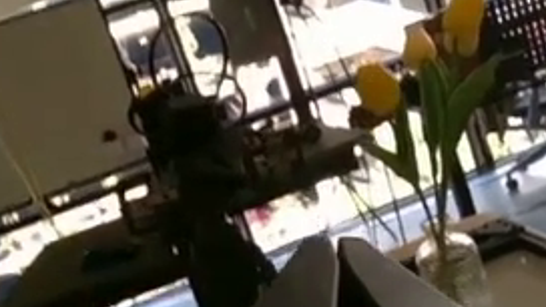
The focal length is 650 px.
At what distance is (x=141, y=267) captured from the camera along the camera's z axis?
1.169m

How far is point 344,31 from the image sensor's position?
12.550 feet

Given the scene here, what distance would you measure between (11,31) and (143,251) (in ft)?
7.880

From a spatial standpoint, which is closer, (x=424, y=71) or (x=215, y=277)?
(x=424, y=71)

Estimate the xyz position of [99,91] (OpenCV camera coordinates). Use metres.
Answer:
(-0.887, -0.319, 3.333)

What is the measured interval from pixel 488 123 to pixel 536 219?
827 mm

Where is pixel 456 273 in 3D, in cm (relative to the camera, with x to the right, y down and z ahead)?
(18.3, 12.0, 64.4)

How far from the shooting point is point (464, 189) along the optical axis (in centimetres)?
299.3

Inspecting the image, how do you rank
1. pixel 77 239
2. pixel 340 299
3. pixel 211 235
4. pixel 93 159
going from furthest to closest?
pixel 93 159, pixel 77 239, pixel 211 235, pixel 340 299

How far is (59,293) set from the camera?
46.07 inches

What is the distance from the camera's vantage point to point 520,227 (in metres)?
0.859

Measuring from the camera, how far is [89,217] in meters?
3.438

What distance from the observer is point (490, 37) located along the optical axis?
2.380 m

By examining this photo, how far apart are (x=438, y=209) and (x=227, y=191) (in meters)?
0.219

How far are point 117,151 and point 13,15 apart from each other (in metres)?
0.857

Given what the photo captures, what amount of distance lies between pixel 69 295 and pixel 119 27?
9.169 feet

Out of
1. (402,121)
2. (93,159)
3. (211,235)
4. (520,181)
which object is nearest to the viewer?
(402,121)

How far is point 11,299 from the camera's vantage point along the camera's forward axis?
1.251 metres

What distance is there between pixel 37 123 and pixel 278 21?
7.753 feet

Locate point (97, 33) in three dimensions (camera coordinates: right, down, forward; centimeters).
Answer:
(-90.3, -62.1, 335.2)

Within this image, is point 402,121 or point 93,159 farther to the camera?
point 93,159

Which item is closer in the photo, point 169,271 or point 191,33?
point 169,271

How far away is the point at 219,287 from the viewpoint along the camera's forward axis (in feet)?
2.571
